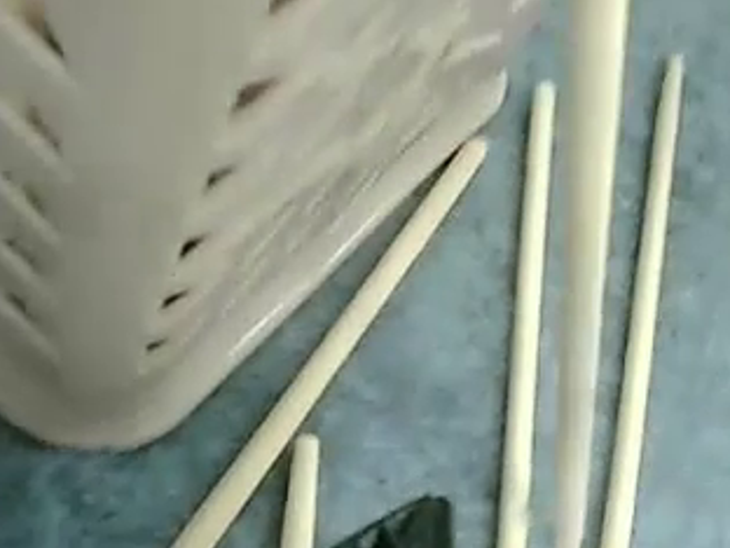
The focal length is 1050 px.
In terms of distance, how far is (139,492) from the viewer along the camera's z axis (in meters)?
0.203

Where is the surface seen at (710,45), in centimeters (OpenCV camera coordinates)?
(11.1, -7.5, 33.3)

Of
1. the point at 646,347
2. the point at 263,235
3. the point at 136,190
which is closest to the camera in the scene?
the point at 136,190

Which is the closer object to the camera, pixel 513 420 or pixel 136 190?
pixel 136 190

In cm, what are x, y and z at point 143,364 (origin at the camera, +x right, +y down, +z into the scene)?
(-3.6, 1.5, 18.5)

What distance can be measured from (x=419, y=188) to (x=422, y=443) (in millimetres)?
66

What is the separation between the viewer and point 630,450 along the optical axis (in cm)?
23.7

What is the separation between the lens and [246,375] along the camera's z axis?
222 mm

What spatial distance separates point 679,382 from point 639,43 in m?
0.117

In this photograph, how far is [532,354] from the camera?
0.799 feet

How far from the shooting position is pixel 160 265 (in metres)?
0.157

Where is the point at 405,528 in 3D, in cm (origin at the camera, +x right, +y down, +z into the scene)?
(0.5, 2.9, 11.9)

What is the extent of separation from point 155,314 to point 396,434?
0.237 ft

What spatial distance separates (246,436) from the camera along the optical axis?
21.4cm

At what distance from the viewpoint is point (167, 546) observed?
19.9 centimetres

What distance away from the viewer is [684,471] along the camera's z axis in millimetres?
244

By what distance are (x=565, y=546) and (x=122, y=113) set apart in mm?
139

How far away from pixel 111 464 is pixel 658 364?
0.132 m

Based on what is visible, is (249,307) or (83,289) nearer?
(83,289)

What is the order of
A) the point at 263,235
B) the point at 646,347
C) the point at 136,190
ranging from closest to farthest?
1. the point at 136,190
2. the point at 263,235
3. the point at 646,347

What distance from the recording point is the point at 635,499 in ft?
0.769
